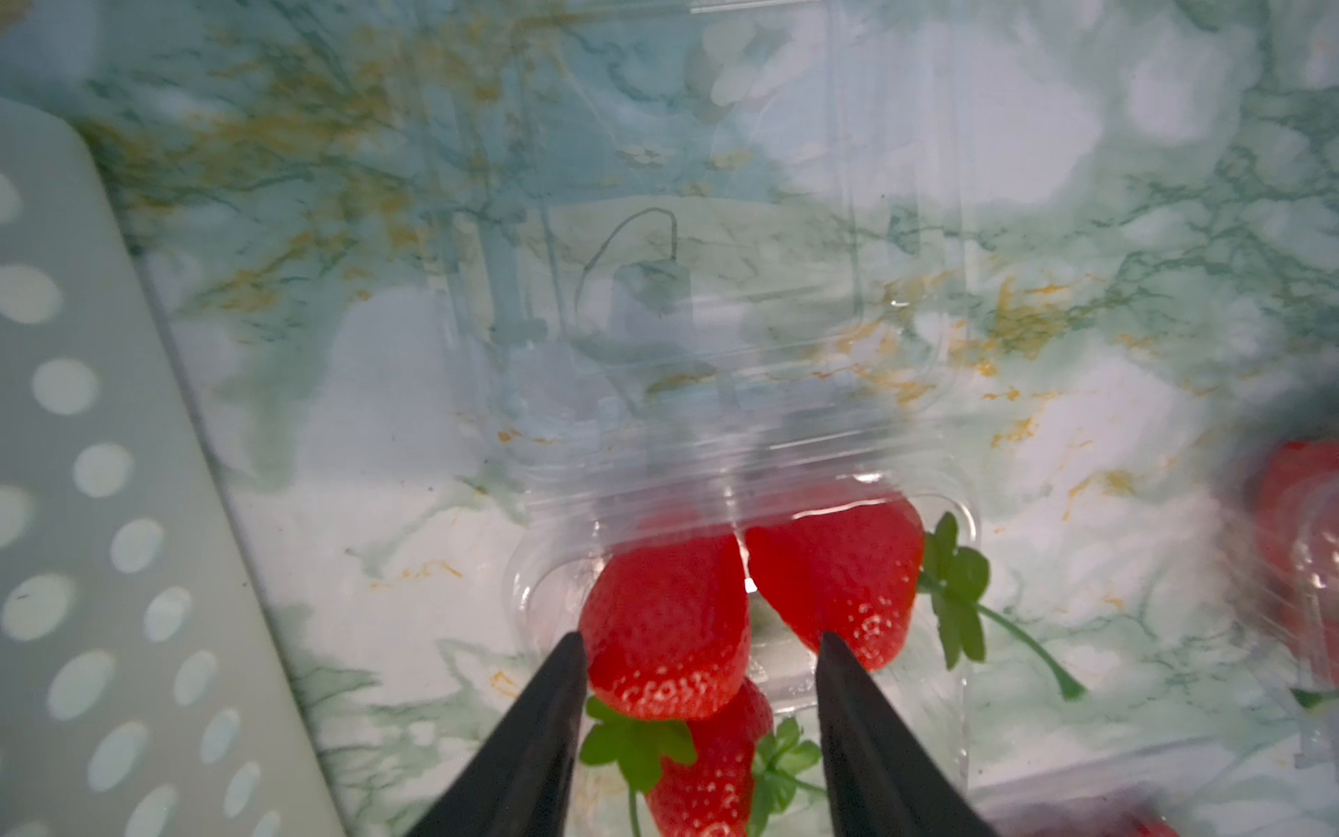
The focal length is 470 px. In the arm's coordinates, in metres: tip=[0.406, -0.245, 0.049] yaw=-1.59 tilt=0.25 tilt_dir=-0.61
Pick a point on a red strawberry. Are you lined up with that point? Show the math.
Red strawberry: pixel (667, 605)
Going straight down, the gripper lands at: (689, 643)
Error right in the image ≈ -0.004 m
Error up in the image ≈ 0.005 m
Image right, in the arm's axes = (cos(yaw), sin(yaw)) = (cos(-1.59), sin(-1.59)) = (-0.019, -1.000)
Image up, in the arm's axes = (-sin(yaw), cos(yaw)) = (1.000, -0.019)
Move = error right × image right + error up × image up = -0.004 × (-0.019, -1.000) + 0.005 × (1.000, -0.019) = (0.005, 0.004) m
New position = tip + move = (0.406, -0.245) + (0.005, 0.004) = (0.411, -0.241) m
Length of the move = √(0.005² + 0.004²) = 0.006 m
Lined up (within 0.02 m)? 0.006 < 0.02, so yes
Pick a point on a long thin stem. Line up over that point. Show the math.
Long thin stem: pixel (1071, 687)
Going straight down, the gripper lands at: (689, 643)
Error right in the image ≈ 0.137 m
Error up in the image ≈ -0.061 m
Image right, in the arm's axes = (cos(yaw), sin(yaw)) = (cos(-1.59), sin(-1.59)) = (-0.019, -1.000)
Image up, in the arm's axes = (-sin(yaw), cos(yaw)) = (1.000, -0.019)
Move = error right × image right + error up × image up = 0.137 × (-0.019, -1.000) + (-0.061) × (1.000, -0.019) = (-0.064, -0.136) m
New position = tip + move = (0.406, -0.245) + (-0.064, -0.136) = (0.342, -0.381) m
Length of the move = √((-0.064)² + (-0.136)²) = 0.150 m
Lined up before moving (within 0.02 m)? 0.150 ≥ 0.02, so no
